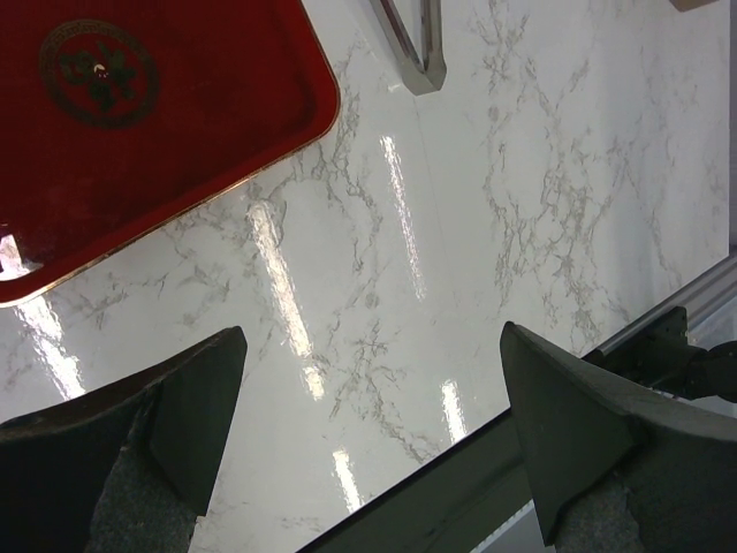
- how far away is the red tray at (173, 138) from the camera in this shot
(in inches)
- About 10.3 in.
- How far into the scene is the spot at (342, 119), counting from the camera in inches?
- About 12.5 in.
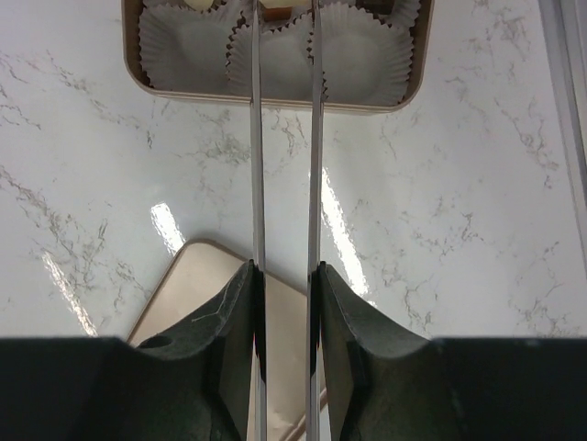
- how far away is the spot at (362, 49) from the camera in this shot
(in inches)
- About 10.3 in.
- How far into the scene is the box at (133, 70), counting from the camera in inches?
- About 8.6 in.
